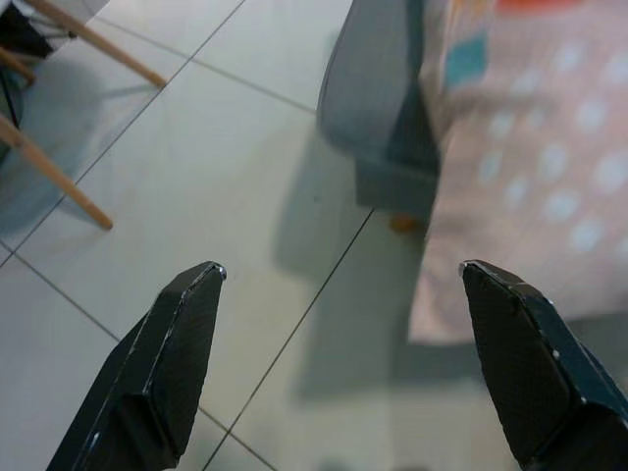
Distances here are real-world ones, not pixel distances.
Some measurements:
The straight-line distance between pixel (x=47, y=216) and pixel (x=510, y=346) is one hundred two centimetres.
Straight-line distance, pixel (x=259, y=416) to pixel (x=278, y=312): seventeen centimetres.
Looking at pixel (x=47, y=216) and pixel (x=510, y=346), what sits nearer the lens is pixel (x=510, y=346).
Looking at pixel (x=278, y=312) and pixel (x=517, y=130), the camera sits closer to pixel (x=517, y=130).
Pixel (x=259, y=416) is at a depth of sixty-four centimetres.
The range from the camera to pixel (x=208, y=91) is ninety-six centimetres.
The distance from the camera to pixel (x=517, y=457) comes out to eight centimetres.
